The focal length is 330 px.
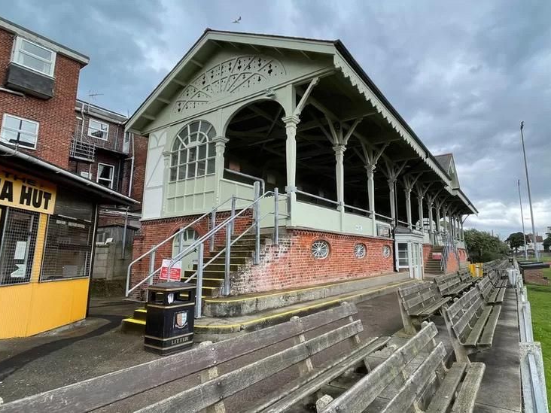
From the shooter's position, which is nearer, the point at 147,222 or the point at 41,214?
the point at 41,214

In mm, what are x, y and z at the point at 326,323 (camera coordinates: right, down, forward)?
(571, 1299, 3619)

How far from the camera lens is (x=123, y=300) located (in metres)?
12.4

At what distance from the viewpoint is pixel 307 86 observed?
33.5 ft

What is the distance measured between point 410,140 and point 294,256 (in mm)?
7554

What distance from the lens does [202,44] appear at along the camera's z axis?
467 inches

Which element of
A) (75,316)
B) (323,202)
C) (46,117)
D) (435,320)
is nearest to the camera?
(435,320)

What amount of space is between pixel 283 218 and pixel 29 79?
13495 millimetres

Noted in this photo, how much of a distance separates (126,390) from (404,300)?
14.0ft

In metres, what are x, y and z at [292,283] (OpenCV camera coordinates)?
(0.47, 2.03, 8.65)

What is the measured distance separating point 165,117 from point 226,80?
335 cm

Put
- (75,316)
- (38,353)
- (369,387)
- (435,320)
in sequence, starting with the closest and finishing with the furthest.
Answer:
(369,387) < (38,353) < (435,320) < (75,316)

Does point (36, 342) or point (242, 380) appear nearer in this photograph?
point (242, 380)

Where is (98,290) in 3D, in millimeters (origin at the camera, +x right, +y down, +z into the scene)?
(-7151, 3406, 14297)

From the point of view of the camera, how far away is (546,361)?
14.9 ft

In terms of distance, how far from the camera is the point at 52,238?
7.27 meters

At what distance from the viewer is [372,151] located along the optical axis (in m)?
13.9

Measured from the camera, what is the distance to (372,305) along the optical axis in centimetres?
850

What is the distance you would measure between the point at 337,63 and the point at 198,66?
20.6ft

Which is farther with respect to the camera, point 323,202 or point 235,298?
point 323,202

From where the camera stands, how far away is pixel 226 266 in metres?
7.19

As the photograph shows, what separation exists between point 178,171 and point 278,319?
25.1 feet

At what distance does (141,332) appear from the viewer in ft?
21.3
